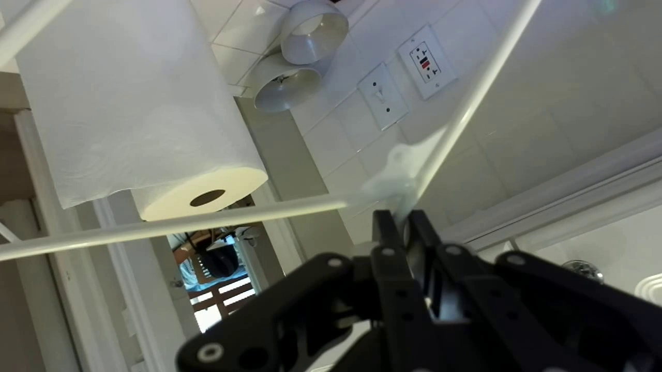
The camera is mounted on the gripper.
Need the farther of the paper towel roll at pixel (139, 108) and pixel (36, 289) from the camera. Answer: Pixel (36, 289) sits farther back.
Depth of pixel (68, 241) from the viewer? Answer: 15.5 cm, roughly.
Is pixel (245, 77) in excess of 50 cm from the lens? Reply YES or NO. Answer: YES
Has pixel (565, 279) got more than 8 cm of space between it and the camera? Reply YES or NO. Answer: YES
From where this photo was taken, how far away is pixel (623, 56)? Answer: Close to 50.8 cm.
When you look at this photo, can you tell me which of the two, pixel (634, 35) or pixel (101, 283), is positioned farther away from the camera that took it? Answer: It would be pixel (101, 283).
Pixel (101, 283) and the paper towel roll at pixel (139, 108): distance? Answer: 155.8 cm
